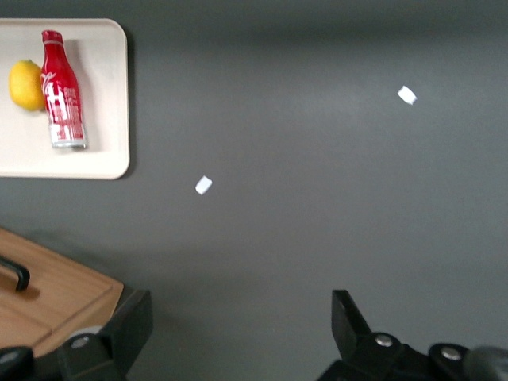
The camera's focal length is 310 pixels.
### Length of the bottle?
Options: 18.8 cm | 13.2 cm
18.8 cm

